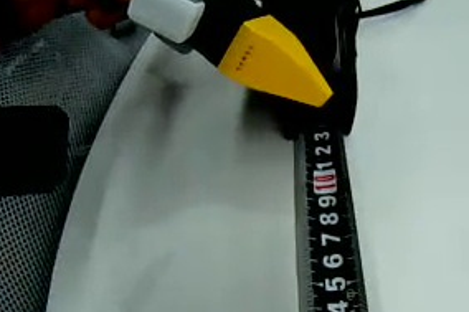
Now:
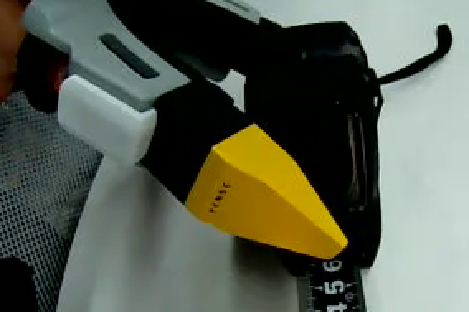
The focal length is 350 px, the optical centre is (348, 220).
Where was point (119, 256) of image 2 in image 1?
[137, 146]
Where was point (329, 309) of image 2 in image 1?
[314, 153]
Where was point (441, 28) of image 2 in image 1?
out of view
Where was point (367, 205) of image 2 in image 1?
[347, 84]
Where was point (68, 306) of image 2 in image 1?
[85, 190]
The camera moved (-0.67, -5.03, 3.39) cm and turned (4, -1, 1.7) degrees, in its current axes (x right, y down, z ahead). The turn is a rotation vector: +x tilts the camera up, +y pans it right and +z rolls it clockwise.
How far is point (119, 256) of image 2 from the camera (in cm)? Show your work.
Same point in image 1: (137, 146)
Lens distortion: too large to triangulate
Depth by eye: about 16.4 cm
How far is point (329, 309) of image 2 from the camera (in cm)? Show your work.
Same point in image 1: (314, 153)
Lens distortion: small
Corrected for the turn = (314, 153) rotated by (-4, 1, -1.7) degrees = (319, 179)
Disparity in y = 179 - 309 = -130 px
Pixels from centre = 179 - 220 = -41 px
Depth = (focal length * move down - pixels from centre * move ahead) / disparity = (350 * (-5.03) - (-41) * 3.39) / (-130) = (-1760.5 - (-138.99)) / (-130) = -1621.51 / (-130) = 12.5 cm
